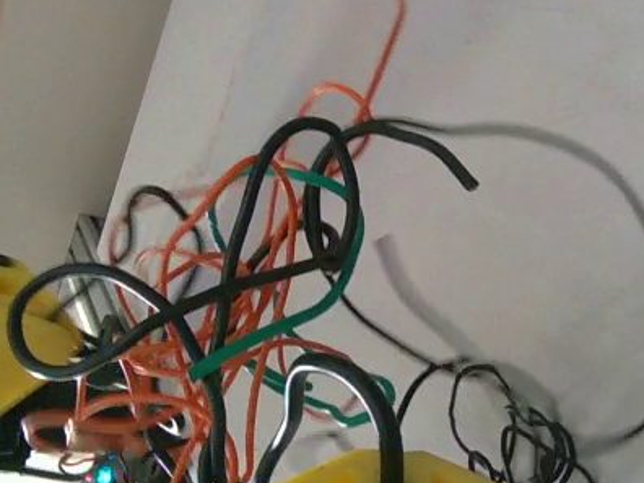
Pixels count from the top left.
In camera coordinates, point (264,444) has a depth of 332 millimetres.
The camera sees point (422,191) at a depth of 264 millimetres.
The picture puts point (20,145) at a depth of 694 millimetres.
